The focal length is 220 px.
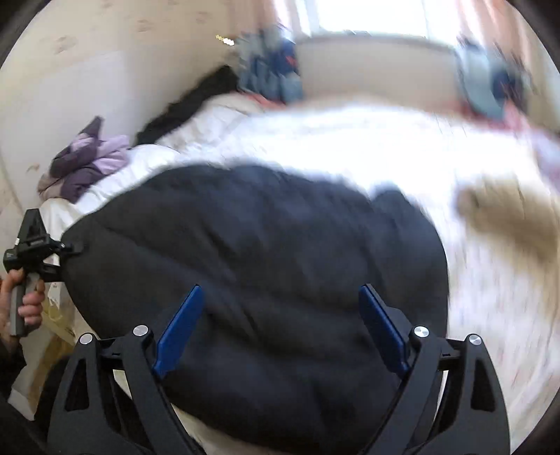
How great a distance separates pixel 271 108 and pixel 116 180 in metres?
0.711

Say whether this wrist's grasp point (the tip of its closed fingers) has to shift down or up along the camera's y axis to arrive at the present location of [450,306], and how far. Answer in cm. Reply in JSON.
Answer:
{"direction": "down", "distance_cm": 4.8}

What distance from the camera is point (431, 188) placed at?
337 millimetres

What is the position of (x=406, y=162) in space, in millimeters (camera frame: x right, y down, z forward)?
(292, -147, 414)

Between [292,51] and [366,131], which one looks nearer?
[366,131]

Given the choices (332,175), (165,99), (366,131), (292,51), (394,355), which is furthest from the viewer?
(165,99)

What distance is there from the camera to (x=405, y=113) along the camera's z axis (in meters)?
0.568

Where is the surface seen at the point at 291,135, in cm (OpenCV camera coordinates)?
(4.3, -29.3, 64.9)

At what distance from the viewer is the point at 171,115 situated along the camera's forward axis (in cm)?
76.8

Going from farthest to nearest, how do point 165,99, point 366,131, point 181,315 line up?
point 165,99
point 366,131
point 181,315

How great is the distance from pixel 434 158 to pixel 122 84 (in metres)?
1.237

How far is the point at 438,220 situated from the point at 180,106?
3.373ft

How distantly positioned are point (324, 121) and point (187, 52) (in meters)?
0.999

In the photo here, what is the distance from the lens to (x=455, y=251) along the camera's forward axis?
20.6 cm

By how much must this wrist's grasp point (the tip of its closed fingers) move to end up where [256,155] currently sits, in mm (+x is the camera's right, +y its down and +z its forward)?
(-63, -241, 461)

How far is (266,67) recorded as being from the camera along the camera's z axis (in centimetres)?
80.5

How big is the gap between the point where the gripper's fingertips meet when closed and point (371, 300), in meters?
0.058

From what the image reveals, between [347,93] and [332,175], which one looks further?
[347,93]

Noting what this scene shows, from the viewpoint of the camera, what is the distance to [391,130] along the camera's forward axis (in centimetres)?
54.1

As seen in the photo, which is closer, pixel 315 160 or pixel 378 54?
pixel 315 160

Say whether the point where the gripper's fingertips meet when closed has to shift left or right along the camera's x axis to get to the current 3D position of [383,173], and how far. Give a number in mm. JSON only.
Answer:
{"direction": "right", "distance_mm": 224}

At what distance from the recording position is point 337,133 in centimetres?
59.3

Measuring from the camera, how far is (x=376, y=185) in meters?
0.389

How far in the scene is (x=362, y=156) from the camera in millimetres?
474

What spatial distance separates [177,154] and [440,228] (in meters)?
0.819

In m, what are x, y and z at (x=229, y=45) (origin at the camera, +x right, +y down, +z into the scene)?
(-0.270, -1.000, 0.847)

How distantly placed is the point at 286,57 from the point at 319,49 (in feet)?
0.573
